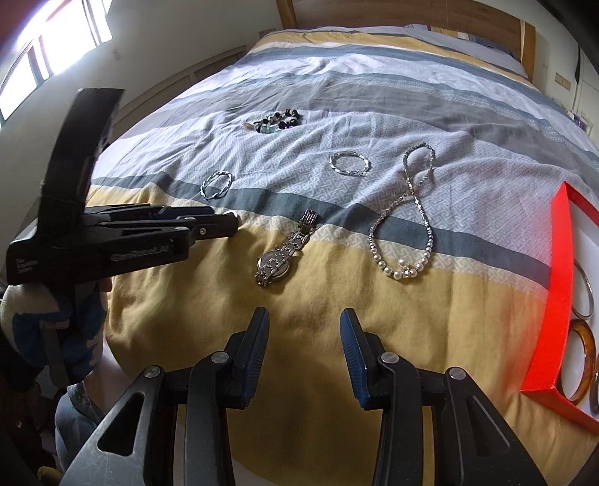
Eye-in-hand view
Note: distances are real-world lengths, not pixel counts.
distance pixel column 443, row 243 to pixel column 409, row 259: 33 mm
pixel column 325, row 393 ↔ pixel column 182, row 95 distance: 1001 mm
pixel column 409, row 259 z-depth: 146 mm
camera-to-pixel column 161, row 157 distance: 306 mm
pixel column 182, row 95 depth (from camera): 640 mm
additional distance pixel column 443, row 243 beyond pixel column 303, row 421: 47 mm
depth at pixel column 325, row 393: 109 mm
pixel column 310, row 282 range from camera: 149 mm
